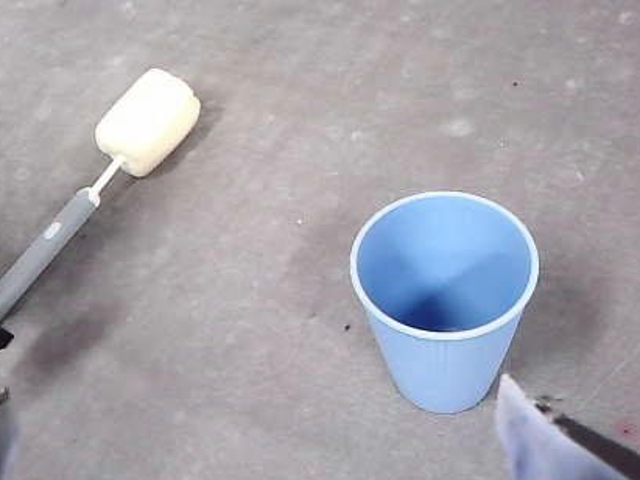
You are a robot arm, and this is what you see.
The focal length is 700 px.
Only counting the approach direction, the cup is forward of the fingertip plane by 22.7 cm.
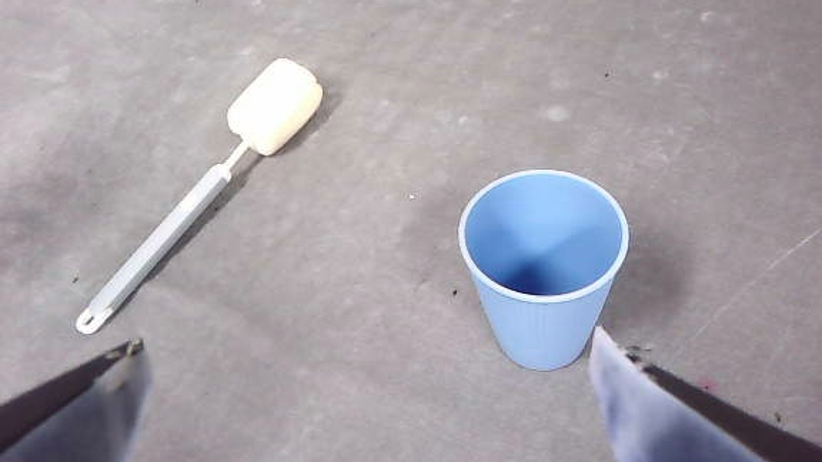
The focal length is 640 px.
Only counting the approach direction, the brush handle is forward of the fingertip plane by 33.1 cm.
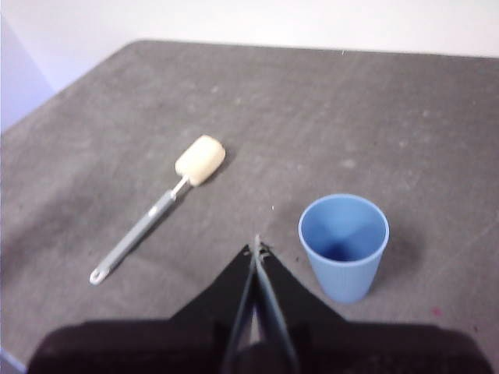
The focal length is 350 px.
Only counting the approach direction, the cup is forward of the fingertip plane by 22.5 cm.
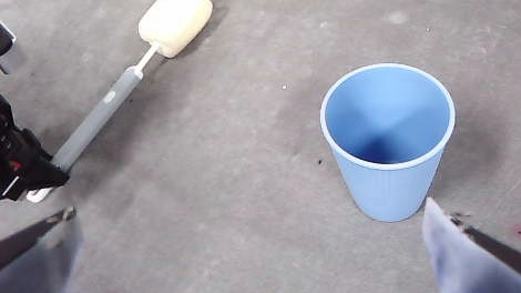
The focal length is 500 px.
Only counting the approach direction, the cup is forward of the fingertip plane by 23.0 cm.
